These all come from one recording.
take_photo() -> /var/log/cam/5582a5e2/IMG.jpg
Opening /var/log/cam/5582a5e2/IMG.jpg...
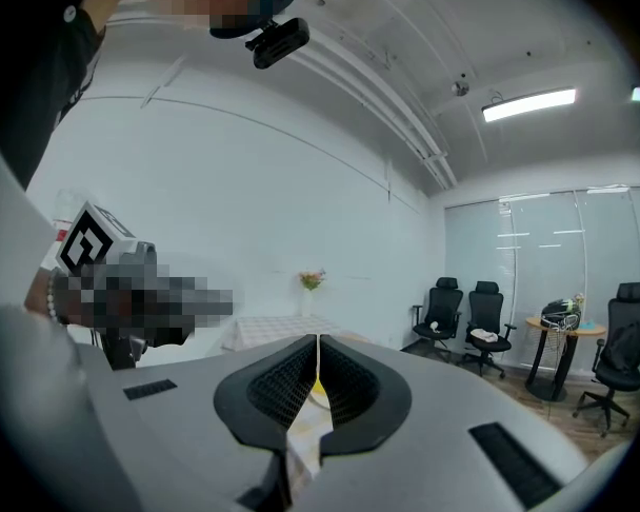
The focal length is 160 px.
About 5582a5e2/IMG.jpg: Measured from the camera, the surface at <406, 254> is 1.92 m away.
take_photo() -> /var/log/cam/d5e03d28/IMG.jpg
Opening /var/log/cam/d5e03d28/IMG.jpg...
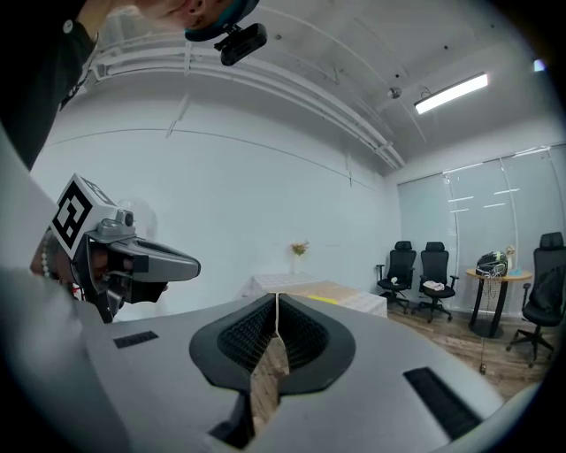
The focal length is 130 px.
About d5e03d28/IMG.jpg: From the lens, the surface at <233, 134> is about 1.23 m away.
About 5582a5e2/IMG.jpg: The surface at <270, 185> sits 1.01 m from the camera.
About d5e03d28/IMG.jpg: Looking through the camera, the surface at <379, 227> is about 2.17 m away.
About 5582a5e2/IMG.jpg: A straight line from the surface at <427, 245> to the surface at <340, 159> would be 1.99 m long.
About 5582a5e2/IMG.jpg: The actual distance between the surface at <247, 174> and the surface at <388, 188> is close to 1.56 m.
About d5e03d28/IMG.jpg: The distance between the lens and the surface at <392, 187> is 2.28 m.
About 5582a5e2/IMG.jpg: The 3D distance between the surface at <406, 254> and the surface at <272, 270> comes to 1.71 m.
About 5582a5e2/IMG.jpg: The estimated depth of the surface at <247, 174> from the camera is 0.93 m.
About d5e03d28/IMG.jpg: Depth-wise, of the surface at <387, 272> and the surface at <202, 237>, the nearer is the surface at <202, 237>.
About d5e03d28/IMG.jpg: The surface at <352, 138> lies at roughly 2.11 m from the camera.
